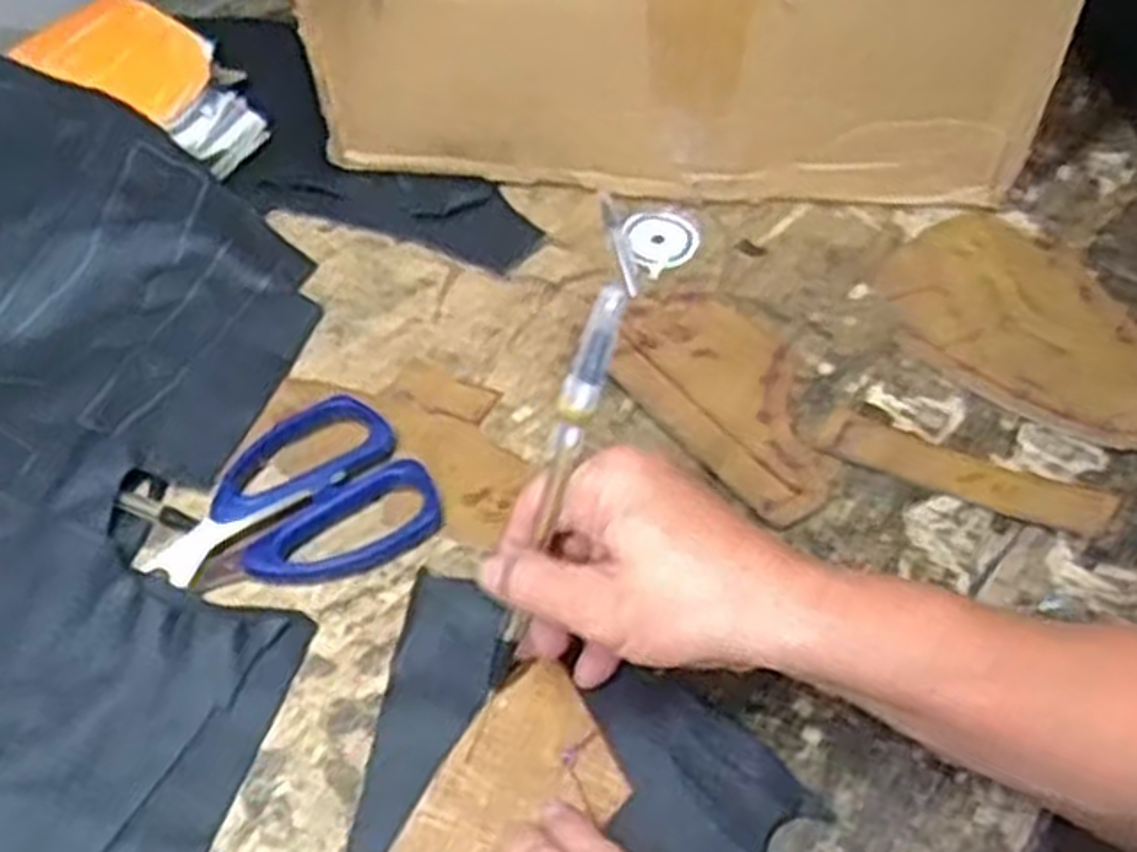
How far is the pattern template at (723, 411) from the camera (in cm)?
53.4
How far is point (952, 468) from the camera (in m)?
0.507
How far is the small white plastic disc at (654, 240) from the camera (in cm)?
60.6
